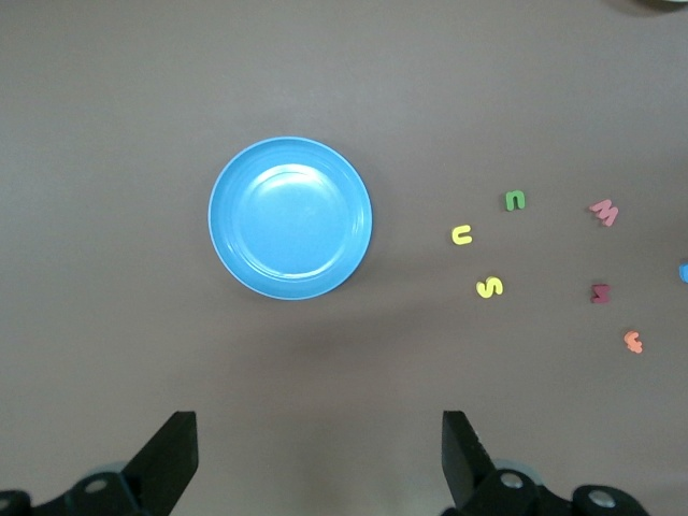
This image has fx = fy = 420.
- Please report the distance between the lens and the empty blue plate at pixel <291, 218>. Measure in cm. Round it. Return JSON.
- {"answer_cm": 52}
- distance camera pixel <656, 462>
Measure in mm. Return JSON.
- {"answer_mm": 606}
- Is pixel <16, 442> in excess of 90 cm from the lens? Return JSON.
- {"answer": false}
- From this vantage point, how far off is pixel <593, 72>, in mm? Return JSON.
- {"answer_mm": 505}
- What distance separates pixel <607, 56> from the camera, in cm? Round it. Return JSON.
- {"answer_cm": 50}
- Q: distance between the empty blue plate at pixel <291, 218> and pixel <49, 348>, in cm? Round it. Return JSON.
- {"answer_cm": 37}
